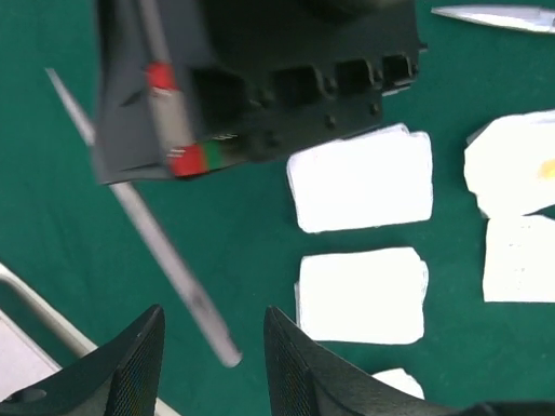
To line up with the scissors near (529, 18), the gripper must shift right.
Looking down the gripper's axis, the fingertips are behind the scissors near (529, 18) by sixteen centimetres.
